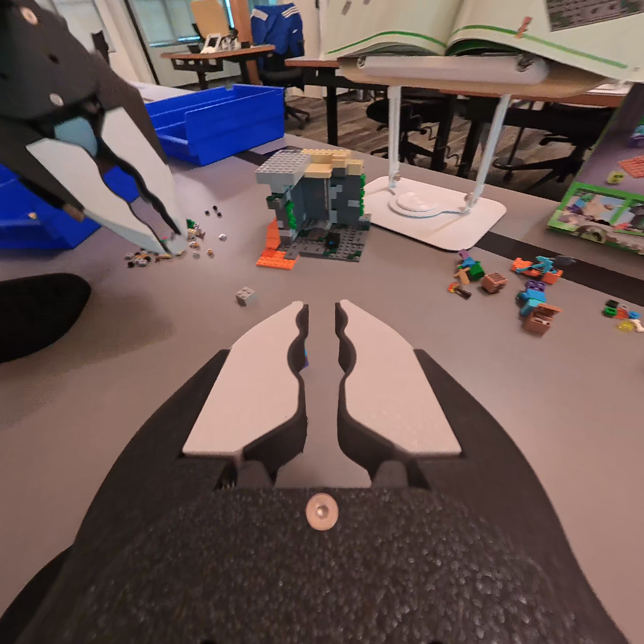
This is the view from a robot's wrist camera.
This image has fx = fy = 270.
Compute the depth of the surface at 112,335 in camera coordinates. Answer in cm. 28.3 cm.
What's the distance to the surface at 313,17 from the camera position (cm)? 406.2 cm.
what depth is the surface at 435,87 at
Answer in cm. 31.3 cm.
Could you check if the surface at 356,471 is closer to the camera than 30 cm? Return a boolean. True
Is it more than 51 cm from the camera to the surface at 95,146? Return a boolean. False
